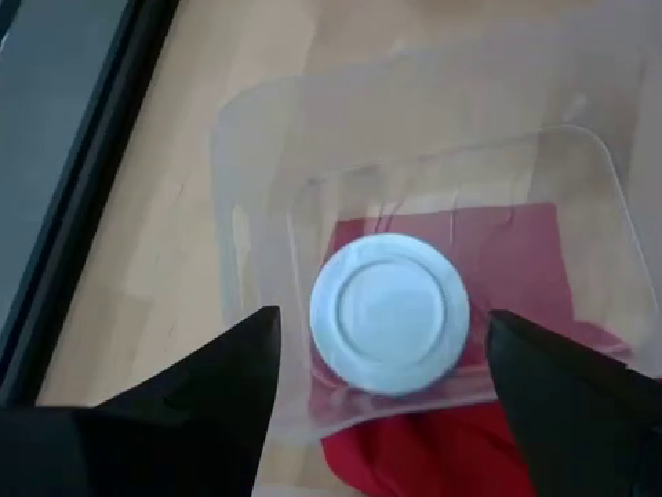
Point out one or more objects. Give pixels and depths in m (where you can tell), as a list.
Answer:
- clear tray (248,166)
- white-capped bottle (386,314): 0.125 m

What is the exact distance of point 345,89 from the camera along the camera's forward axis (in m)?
0.271

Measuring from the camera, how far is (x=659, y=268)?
222 mm

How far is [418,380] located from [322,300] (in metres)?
0.035

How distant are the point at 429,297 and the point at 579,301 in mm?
140

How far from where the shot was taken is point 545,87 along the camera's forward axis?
25.1 centimetres

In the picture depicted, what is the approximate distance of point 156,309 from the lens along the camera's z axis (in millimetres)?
259

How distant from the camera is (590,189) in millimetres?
235

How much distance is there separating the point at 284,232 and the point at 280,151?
51 mm

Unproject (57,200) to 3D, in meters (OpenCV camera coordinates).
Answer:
(-0.164, -0.028, 0.265)

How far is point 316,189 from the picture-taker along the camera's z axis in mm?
259

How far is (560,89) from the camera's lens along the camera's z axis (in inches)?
9.84

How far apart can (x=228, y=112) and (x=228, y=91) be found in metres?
0.015

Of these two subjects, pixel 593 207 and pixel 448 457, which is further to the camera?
pixel 593 207

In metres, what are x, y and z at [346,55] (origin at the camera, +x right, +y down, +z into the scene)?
(0.010, -0.119, 0.276)

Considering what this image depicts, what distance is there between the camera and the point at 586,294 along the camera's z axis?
0.224 metres

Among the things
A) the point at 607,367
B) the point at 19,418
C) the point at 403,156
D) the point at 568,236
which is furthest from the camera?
the point at 403,156

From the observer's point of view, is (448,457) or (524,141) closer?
(448,457)
